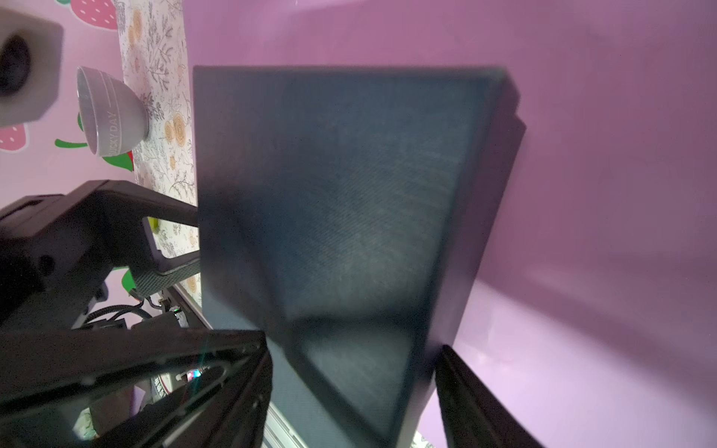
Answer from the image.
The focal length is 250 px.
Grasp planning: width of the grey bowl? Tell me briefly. I'd put it at 102 millimetres.
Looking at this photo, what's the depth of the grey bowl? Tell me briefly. Close to 346 millimetres.
